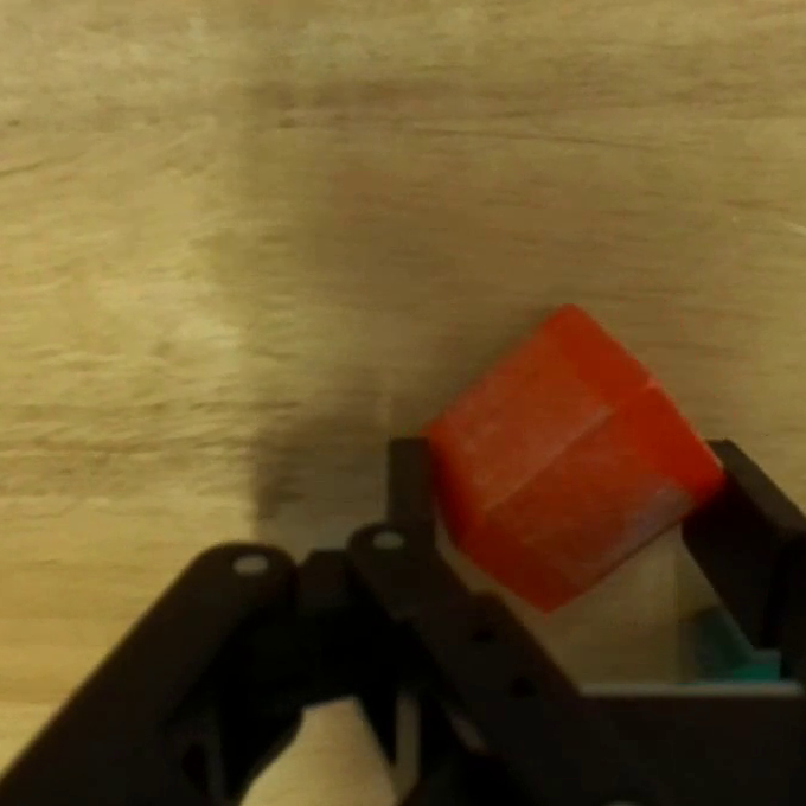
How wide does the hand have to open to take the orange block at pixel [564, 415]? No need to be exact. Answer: Maybe 43 mm.
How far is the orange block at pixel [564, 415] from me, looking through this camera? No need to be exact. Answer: That's 144 mm.
